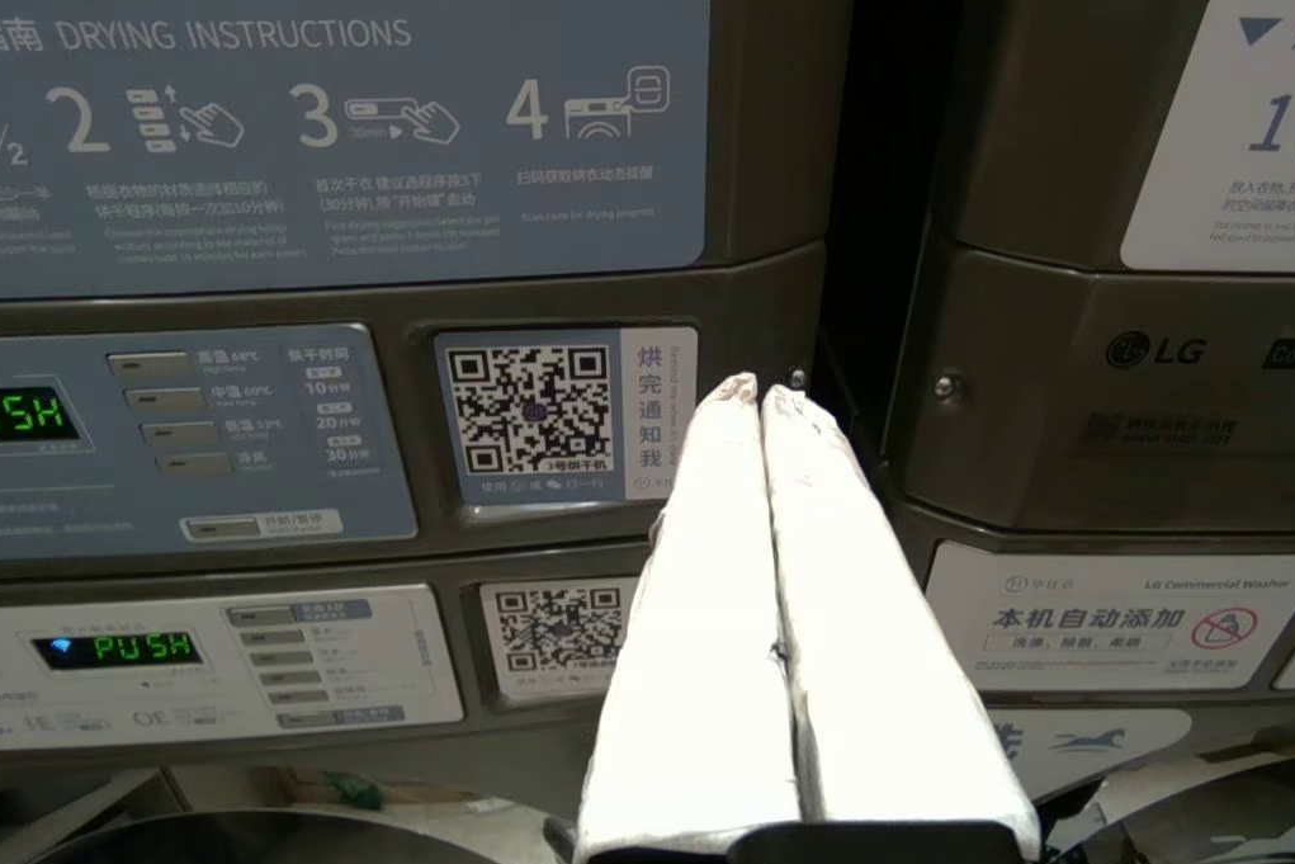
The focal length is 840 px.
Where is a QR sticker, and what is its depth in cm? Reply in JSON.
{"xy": [533, 410], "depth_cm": 33.4}
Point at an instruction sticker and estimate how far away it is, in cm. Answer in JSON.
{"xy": [1063, 623], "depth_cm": 43.1}
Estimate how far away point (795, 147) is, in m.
0.29
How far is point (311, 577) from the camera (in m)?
0.37
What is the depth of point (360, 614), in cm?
39.0
